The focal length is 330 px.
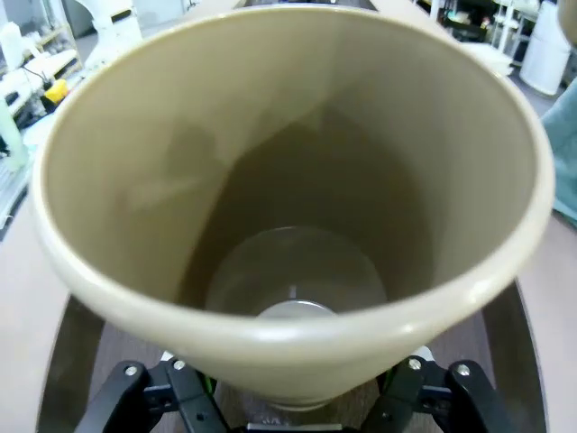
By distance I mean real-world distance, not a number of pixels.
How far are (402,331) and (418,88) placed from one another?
0.254 feet

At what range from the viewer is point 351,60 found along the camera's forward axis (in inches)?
3.88

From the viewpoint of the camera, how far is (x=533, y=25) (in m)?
2.059

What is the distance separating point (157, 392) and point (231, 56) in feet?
0.357

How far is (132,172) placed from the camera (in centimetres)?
8.8

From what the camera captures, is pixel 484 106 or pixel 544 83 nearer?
pixel 484 106

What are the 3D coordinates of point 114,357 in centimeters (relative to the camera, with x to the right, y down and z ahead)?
(-11.3, 8.4, 17.3)

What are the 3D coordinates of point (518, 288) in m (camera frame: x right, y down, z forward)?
(0.140, 0.040, 0.166)

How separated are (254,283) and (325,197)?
52mm

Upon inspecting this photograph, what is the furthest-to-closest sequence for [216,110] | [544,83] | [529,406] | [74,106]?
[544,83] > [529,406] > [216,110] > [74,106]

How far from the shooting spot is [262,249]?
6.13 inches

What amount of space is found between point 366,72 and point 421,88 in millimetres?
20

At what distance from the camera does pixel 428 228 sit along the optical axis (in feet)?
0.333

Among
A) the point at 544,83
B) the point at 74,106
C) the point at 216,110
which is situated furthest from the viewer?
the point at 544,83

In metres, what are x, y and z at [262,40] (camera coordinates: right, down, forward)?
(-0.010, -0.061, 0.096)

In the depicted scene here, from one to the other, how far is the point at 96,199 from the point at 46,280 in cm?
21.5

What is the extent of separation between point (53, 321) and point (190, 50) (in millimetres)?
220

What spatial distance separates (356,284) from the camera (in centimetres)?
14.7

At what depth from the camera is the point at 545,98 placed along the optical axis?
2.084m

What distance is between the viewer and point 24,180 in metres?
0.519

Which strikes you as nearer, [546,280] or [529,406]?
[529,406]

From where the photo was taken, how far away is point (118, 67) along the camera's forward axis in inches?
2.91

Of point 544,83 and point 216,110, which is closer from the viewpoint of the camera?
point 216,110
